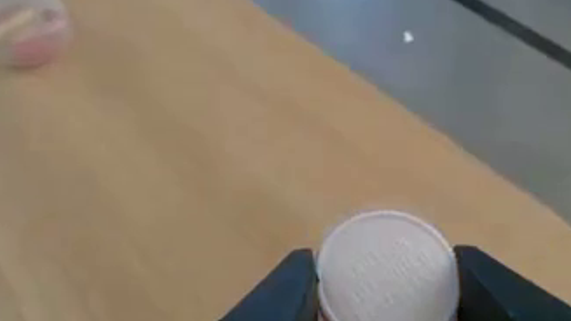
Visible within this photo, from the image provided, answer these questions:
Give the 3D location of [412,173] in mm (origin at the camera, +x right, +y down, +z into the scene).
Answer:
(45, 5, 194)

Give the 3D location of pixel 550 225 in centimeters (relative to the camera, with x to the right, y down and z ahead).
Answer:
(8.9, 2.2, 18.1)

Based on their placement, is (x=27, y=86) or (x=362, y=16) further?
(x=362, y=16)

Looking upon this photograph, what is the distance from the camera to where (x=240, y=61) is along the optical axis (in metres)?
0.224

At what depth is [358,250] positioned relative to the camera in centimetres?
10.0

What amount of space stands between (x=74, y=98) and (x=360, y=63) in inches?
58.25

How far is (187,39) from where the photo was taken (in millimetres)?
229

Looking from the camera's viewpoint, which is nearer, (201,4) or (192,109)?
(192,109)

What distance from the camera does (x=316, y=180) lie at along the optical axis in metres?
0.191

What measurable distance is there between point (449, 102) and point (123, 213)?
1.469m

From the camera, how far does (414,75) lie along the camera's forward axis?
1.610 meters

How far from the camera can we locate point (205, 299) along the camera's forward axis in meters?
0.166

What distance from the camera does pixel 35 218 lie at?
0.592 ft

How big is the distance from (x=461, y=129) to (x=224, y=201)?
1.393m

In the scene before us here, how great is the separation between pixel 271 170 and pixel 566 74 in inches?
65.92

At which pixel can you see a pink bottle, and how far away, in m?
(379, 288), 0.096 m

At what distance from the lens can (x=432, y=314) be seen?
9.2cm

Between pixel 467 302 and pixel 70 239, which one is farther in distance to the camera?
pixel 70 239
